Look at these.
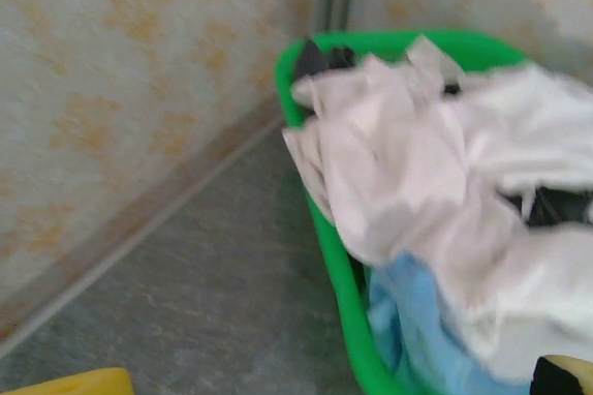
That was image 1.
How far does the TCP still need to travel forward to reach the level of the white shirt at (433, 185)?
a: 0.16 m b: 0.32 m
a

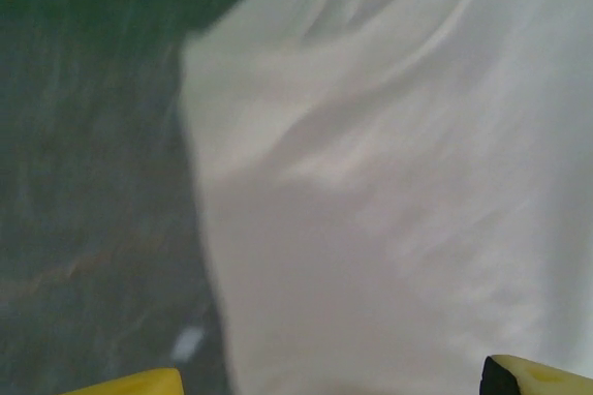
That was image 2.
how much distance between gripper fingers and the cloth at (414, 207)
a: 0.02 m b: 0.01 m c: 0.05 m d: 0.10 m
d

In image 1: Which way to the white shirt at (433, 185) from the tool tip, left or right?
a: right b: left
a

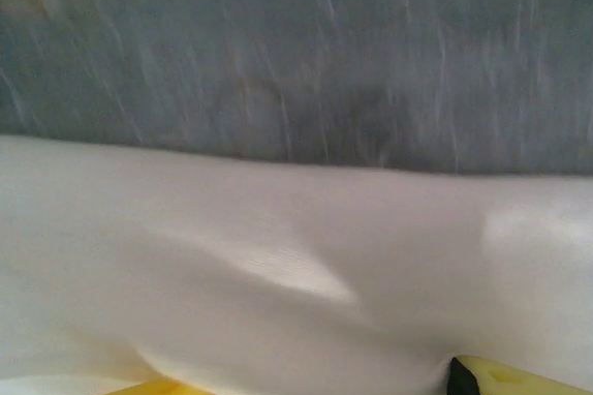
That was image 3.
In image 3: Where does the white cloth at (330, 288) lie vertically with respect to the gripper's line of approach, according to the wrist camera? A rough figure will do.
Up 0.02 m.

